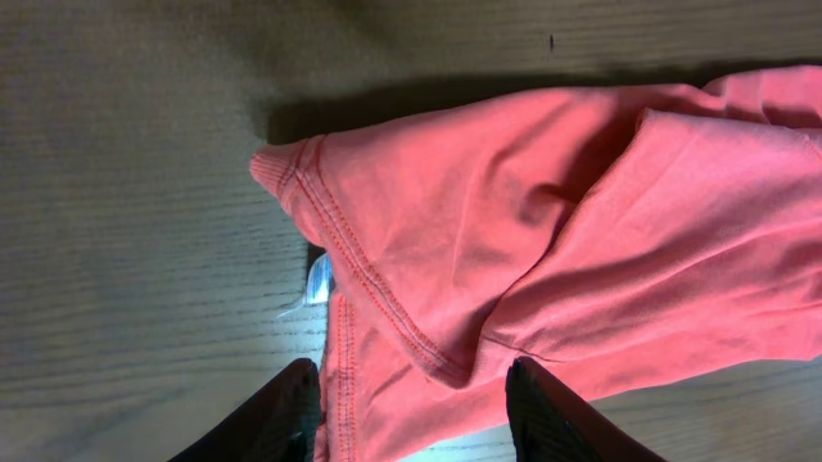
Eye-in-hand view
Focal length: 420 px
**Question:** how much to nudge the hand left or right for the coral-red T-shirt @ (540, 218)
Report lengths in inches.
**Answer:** The left/right gap between the gripper fingers and the coral-red T-shirt measures 2.4 inches to the right.

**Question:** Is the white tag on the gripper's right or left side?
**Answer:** Compared with the jaws, the white tag is off to the left.

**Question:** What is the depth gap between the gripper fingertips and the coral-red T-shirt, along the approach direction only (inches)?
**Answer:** The remaining forward travel before the fingers are even with the coral-red T-shirt is 4.3 inches.

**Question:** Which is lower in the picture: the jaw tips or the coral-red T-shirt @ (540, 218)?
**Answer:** In the picture, the jaw tips appear lower than the coral-red T-shirt @ (540, 218).

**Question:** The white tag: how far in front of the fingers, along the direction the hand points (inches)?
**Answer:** Looking down the gripper's axis, the fingertips are behind the white tag by 3.9 inches.

